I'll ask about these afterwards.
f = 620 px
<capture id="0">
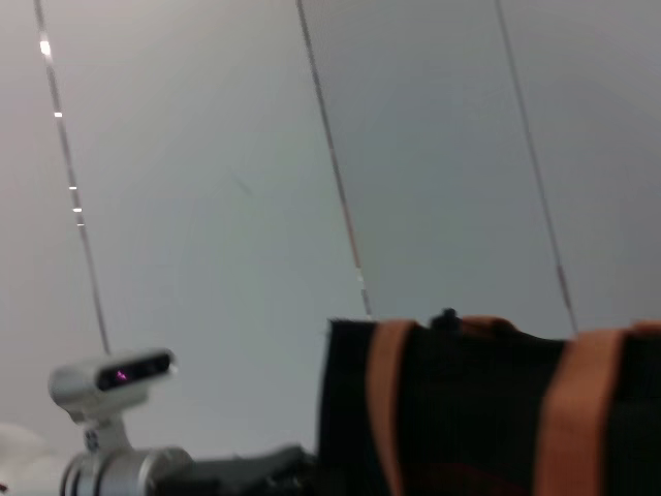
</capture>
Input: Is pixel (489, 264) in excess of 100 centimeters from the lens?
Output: no
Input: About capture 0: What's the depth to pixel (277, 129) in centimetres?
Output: 100 centimeters
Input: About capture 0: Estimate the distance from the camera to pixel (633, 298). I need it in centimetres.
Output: 65 centimeters
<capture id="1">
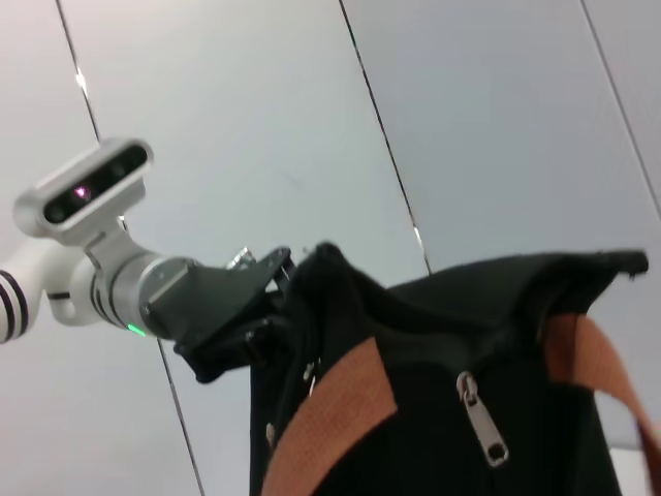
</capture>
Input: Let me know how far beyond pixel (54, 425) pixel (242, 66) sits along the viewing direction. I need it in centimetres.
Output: 16 centimeters
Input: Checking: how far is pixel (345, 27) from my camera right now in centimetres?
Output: 96 centimeters
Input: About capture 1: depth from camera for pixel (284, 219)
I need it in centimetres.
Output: 88 centimeters
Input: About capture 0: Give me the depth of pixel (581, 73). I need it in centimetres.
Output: 66 centimeters
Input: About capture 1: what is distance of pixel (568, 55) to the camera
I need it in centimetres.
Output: 65 centimeters
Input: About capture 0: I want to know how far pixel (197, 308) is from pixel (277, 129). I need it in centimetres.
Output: 31 centimeters
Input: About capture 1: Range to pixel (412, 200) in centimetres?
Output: 93 centimeters
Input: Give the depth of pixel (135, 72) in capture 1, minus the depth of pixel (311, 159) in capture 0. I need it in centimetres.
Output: -18 centimeters
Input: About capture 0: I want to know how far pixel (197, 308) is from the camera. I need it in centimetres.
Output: 91 centimeters
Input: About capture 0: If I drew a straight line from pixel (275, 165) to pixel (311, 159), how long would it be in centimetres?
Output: 6 centimeters
